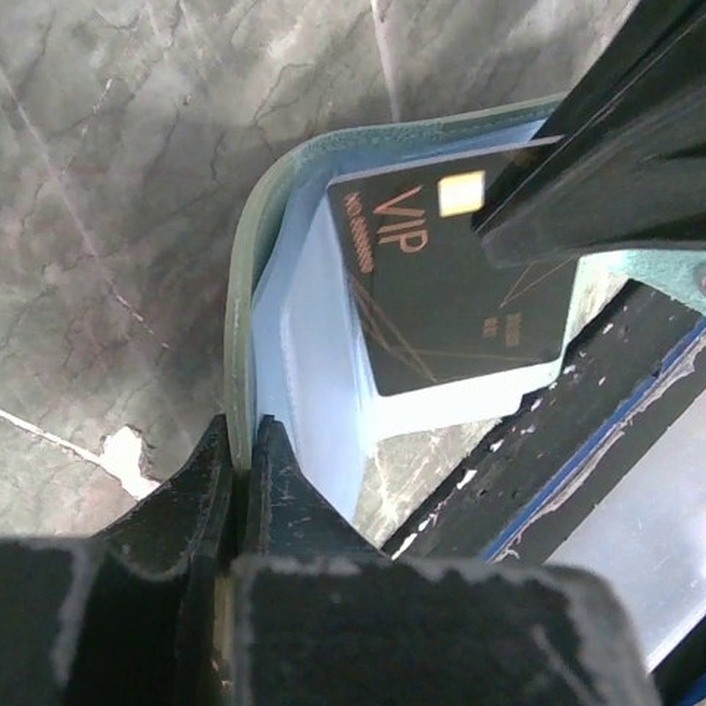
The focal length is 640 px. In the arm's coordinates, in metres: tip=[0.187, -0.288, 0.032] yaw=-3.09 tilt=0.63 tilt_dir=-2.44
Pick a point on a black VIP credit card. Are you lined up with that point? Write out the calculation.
Black VIP credit card: at (465, 319)
Spot straight below the gripper: (210, 383)
Offset right in the picture ≈ 0.056 m
Offset up in the picture ≈ 0.019 m
Picture right, in the arm's axes = (cos(yaw), sin(yaw)) = (cos(-3.09), sin(-3.09)) = (-0.999, -0.052)
Picture up, in the arm's axes = (-sin(yaw), cos(yaw)) = (0.052, -0.999)
Move = offset right × picture right + offset up × picture up = 0.056 × (-0.999, -0.052) + 0.019 × (0.052, -0.999) = (-0.055, -0.022) m
New position = tip + move = (0.187, -0.288) + (-0.055, -0.022) = (0.132, -0.310) m
Length of the move = √((-0.055)² + (-0.022)²) = 0.059 m
Lined up (within 0.02 m)? 0.059 ≥ 0.02, so no
